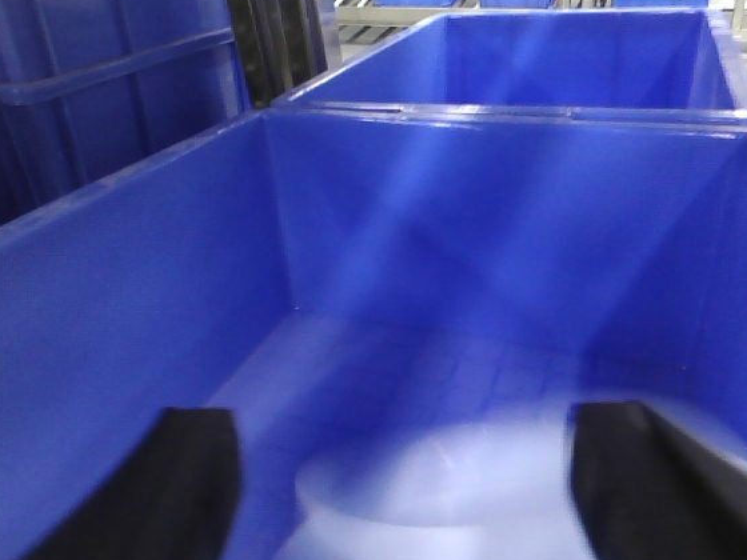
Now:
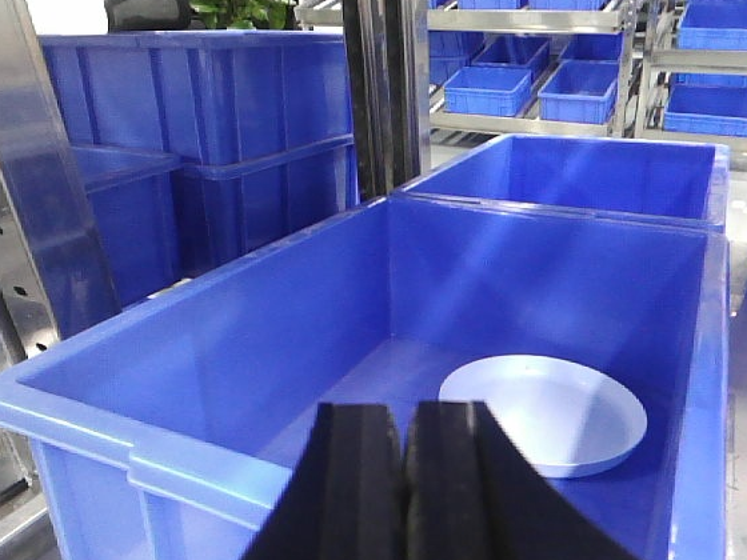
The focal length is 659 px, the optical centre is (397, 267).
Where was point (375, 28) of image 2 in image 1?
out of view
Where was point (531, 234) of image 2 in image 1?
[480, 150]
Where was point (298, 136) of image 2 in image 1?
[146, 32]
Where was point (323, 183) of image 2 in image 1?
[198, 97]
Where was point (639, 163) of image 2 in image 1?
[608, 40]
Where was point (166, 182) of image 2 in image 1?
out of view
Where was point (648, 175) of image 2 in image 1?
[622, 55]
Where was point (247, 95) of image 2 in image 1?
out of view
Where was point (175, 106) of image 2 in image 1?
out of view
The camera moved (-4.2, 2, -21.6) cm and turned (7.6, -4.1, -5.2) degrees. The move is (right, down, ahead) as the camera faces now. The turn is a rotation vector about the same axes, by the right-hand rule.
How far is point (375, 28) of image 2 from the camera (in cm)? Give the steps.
Match in image 1: out of view, so can't triangulate
Depth by eye ≈ 86.2 cm
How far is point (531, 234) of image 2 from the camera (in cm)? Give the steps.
Match in image 1: (480, 150)
Lens distortion: small
Corrected for the turn = (480, 150) rotated by (-7.6, 4.1, 5.2) degrees = (533, 248)
Disparity in y = 248 − 234 = 14 px
Pixels from centre = 248 − 267 = -19 px
Depth = (focal length × move down − pixels from centre × move ahead) / disparity = (659 × 2 − (-19) × (-21.6)) / 14 = (1318 − 410.4) / 14 = 907.6 / 14 = 64.8 cm
